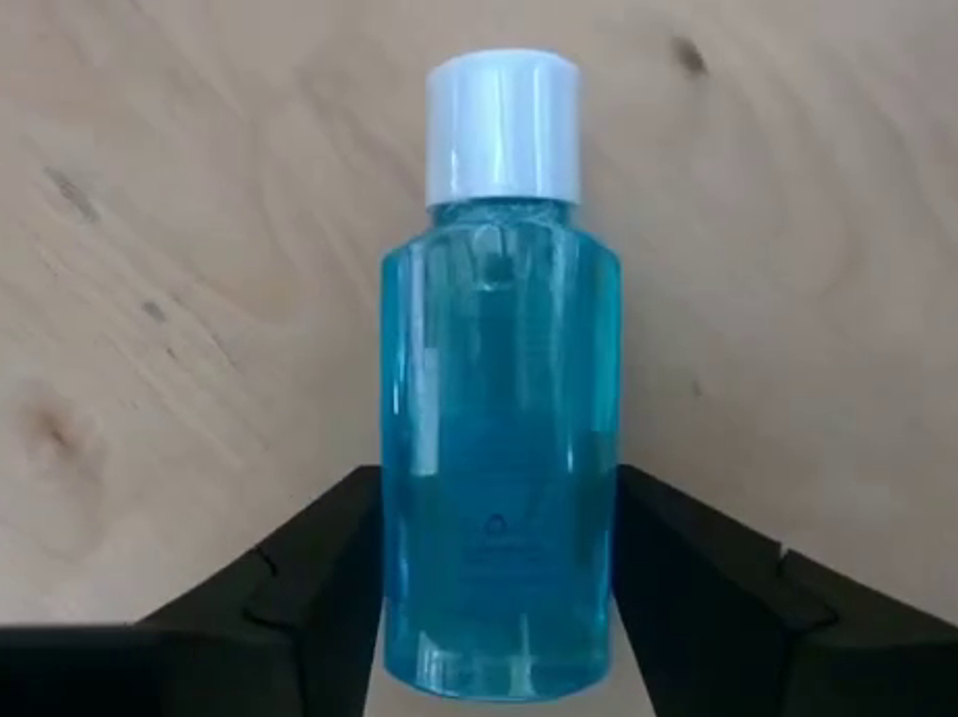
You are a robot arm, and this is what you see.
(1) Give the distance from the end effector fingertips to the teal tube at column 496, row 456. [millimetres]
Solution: 21 millimetres
